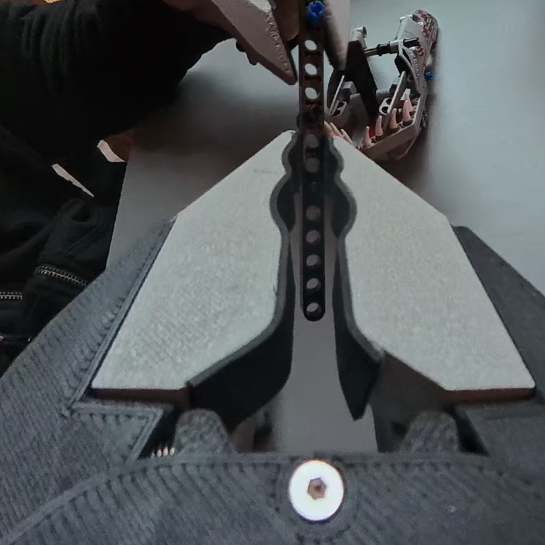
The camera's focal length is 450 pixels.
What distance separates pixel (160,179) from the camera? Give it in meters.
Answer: 0.349 m from the camera.
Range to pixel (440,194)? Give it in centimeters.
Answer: Looks like 21.9 cm.
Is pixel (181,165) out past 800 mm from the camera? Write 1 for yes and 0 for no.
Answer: 0
